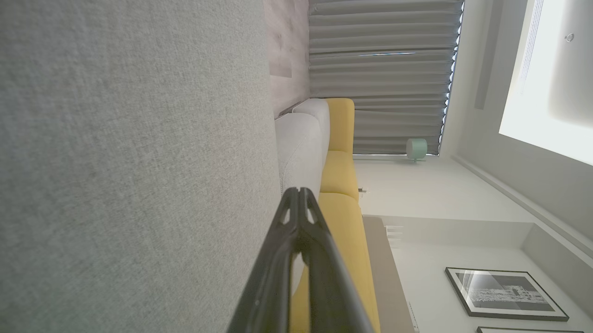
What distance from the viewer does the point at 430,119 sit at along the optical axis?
11.273ft

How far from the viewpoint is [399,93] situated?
132.86 inches

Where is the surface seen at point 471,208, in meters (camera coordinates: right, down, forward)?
(1.650, 0.305, 2.084)

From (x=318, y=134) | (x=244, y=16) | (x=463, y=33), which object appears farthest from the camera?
(x=463, y=33)

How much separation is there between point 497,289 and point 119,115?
2.308 m

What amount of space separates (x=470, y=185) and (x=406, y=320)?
2137 mm

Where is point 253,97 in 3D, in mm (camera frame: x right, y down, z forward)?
(-53, -97, 277)

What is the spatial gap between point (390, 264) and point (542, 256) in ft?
4.703

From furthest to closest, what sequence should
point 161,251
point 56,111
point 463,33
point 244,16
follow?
1. point 463,33
2. point 244,16
3. point 161,251
4. point 56,111

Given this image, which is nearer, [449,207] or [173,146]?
[173,146]

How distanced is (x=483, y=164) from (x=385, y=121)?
1.426m

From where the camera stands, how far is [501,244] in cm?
196.6

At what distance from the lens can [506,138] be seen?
8.166 feet

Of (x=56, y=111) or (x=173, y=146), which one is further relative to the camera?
(x=173, y=146)

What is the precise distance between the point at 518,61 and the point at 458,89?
89.6 centimetres

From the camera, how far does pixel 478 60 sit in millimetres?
3010

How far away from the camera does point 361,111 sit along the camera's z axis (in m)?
3.556

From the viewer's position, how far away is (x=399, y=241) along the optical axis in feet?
6.763

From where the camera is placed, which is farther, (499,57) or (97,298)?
(499,57)

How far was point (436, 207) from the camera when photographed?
211.8cm

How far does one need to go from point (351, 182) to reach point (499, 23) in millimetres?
2851

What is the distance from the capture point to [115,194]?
11.2cm

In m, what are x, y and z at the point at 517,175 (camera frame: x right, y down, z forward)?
(2.348, -0.006, 2.307)
